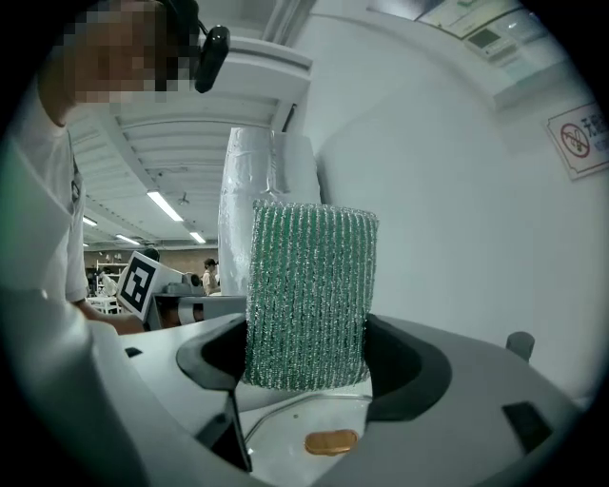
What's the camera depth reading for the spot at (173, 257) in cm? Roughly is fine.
372 cm.
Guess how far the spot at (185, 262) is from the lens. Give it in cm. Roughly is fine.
386 cm.
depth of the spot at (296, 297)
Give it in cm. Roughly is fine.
10 cm.
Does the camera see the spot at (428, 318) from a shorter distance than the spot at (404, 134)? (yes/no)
Yes.
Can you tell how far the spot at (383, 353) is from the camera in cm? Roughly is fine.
7 cm.
